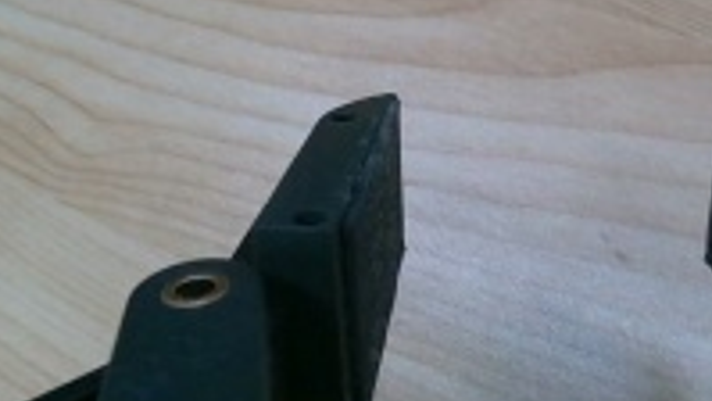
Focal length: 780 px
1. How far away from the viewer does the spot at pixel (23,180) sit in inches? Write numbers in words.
Six inches.
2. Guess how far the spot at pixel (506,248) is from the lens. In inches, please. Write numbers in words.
Five inches.
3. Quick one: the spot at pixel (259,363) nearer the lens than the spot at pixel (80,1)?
Yes.
